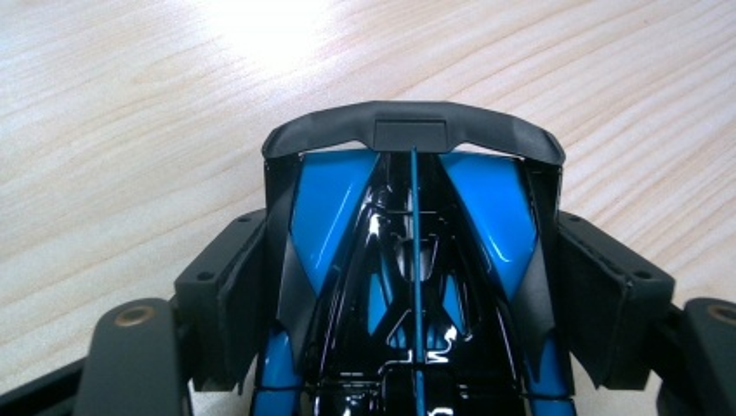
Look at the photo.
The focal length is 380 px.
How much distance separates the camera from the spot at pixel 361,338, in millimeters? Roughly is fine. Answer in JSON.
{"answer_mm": 73}
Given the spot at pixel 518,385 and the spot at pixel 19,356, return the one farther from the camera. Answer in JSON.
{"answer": "spot at pixel 19,356"}
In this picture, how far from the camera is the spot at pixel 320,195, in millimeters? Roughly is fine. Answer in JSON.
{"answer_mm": 78}
